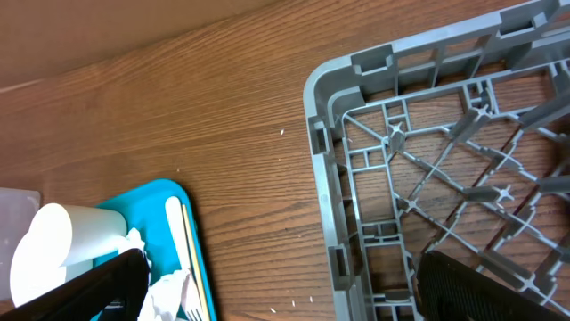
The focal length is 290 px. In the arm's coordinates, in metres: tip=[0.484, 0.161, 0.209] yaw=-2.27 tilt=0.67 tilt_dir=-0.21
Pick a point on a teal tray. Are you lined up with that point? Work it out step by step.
Teal tray: at (139, 204)
Going straight down, the gripper lands at: (340, 232)
Error right in the picture ~ -0.292 m
Error up in the picture ~ 0.016 m
Picture right, in the arm's axes = (cos(yaw), sin(yaw)) = (cos(-2.27), sin(-2.27)) = (-0.644, -0.765)
Picture up, in the arm's axes = (-sin(yaw), cos(yaw)) = (0.765, -0.644)
Move = error right * picture right + error up * picture up = -0.292 * (-0.644, -0.765) + 0.016 * (0.765, -0.644) = (0.200, 0.213) m
Target = tip + move = (0.484, 0.161) + (0.200, 0.213) = (0.684, 0.374) m
Distance to move = sqrt(0.200**2 + 0.213**2) = 0.292 m
Lined up (within 0.02 m)? 0.292 >= 0.02, so no
